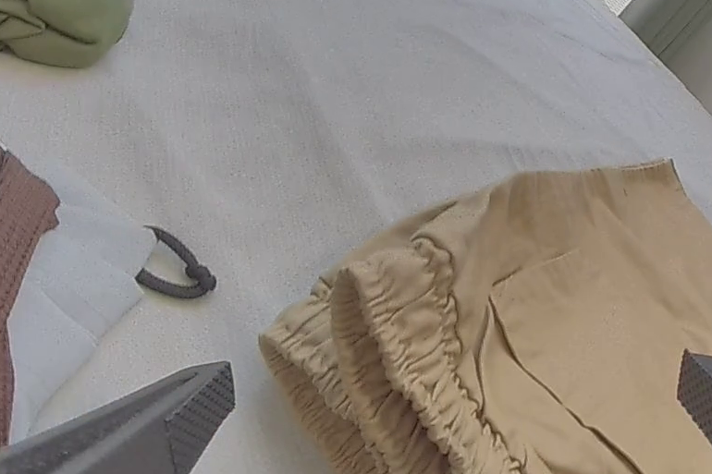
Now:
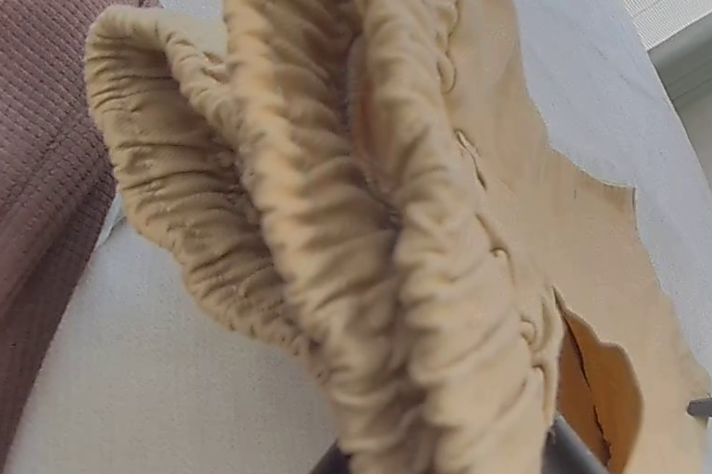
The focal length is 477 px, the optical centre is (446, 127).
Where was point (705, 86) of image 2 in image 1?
[686, 32]
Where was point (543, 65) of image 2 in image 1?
[505, 73]
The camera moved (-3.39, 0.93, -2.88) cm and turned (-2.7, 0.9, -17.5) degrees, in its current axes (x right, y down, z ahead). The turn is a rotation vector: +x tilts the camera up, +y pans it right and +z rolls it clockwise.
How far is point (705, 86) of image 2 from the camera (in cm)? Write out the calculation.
Match in image 1: (686, 32)
Lens distortion: too large to triangulate
Depth ≈ 196.3 cm
